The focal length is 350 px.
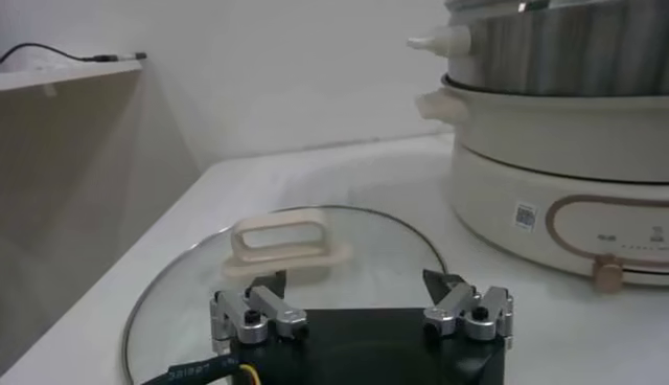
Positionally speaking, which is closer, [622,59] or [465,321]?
[465,321]

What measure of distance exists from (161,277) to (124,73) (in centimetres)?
47.0

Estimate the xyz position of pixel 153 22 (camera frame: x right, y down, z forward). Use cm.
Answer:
(-31.8, -30.7, 59.9)

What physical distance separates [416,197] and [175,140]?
50.5 centimetres

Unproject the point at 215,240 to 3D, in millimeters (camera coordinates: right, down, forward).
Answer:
(-141, 50, 408)

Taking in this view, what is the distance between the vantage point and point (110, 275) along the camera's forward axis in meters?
0.371

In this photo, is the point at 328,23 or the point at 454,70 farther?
the point at 328,23

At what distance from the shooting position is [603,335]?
0.744ft

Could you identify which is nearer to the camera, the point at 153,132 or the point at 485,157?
the point at 485,157

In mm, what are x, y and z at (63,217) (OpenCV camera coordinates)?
(-606, 42, 762)

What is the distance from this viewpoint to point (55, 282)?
0.844m

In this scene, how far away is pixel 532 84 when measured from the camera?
234 mm

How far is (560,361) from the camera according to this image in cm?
21.6

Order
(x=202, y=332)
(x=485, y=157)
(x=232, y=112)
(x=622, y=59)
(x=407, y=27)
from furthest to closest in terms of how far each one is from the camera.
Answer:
(x=232, y=112) → (x=407, y=27) → (x=485, y=157) → (x=202, y=332) → (x=622, y=59)

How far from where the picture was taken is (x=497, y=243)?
30.9 cm

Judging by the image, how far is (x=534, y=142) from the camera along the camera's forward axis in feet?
0.818

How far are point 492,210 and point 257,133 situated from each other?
19.69 inches

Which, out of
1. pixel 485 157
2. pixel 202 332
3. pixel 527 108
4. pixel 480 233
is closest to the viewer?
pixel 527 108

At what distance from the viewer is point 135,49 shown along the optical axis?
2.030 feet

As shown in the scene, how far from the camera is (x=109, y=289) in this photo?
347mm

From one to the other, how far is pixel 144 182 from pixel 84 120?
0.159m

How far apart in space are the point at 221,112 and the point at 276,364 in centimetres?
61.2

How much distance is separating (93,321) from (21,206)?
0.658 metres
